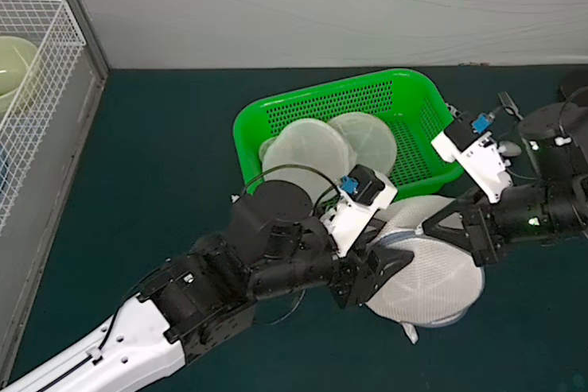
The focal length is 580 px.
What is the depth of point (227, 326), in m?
0.520
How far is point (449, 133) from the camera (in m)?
0.603
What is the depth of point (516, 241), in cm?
59.3
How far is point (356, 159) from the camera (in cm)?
103.6
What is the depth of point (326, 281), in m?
0.608
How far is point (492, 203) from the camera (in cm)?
58.2
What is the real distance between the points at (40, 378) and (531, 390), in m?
0.644
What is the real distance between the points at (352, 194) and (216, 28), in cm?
71.3
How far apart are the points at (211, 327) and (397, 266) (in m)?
0.233
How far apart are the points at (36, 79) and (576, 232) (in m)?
0.634
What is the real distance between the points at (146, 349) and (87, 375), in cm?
4.6
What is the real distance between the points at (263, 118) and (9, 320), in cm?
52.2
